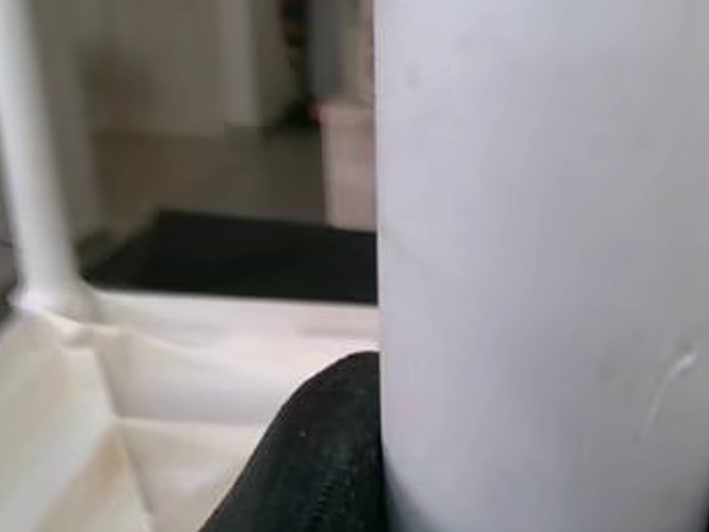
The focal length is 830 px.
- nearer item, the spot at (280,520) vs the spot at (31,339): spot at (280,520)
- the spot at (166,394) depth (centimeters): 52.3
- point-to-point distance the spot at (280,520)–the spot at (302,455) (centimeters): 0.7
